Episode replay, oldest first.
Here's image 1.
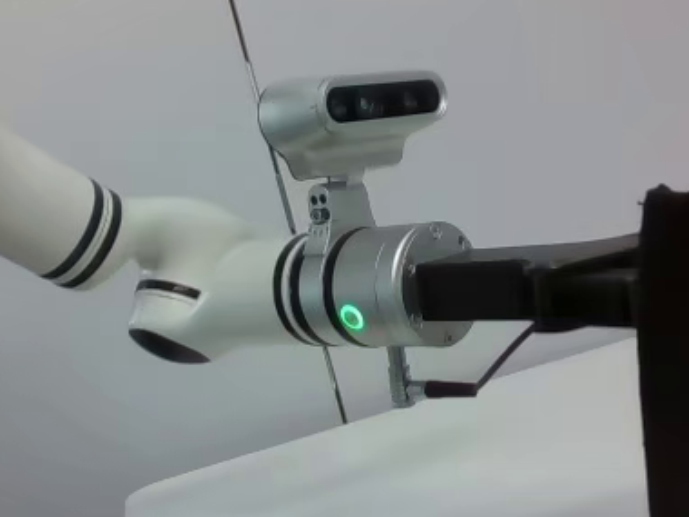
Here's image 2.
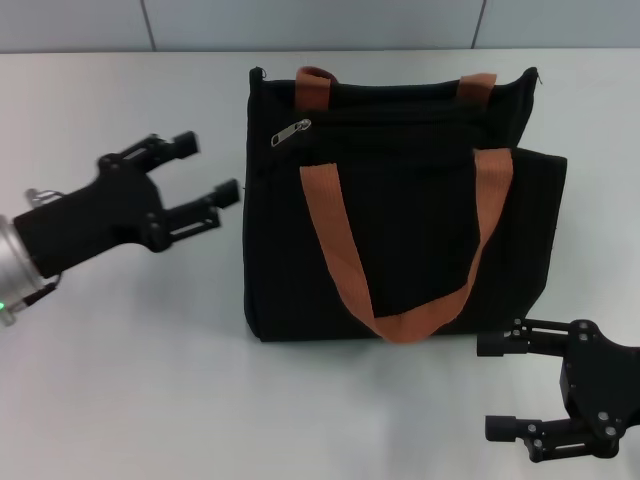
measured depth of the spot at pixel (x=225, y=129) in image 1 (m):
0.863
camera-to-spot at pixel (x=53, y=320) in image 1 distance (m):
0.864
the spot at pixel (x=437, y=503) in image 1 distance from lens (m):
0.700
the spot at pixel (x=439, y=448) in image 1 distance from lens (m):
0.798
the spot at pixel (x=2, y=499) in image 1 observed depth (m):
0.876
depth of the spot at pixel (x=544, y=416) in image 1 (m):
0.811
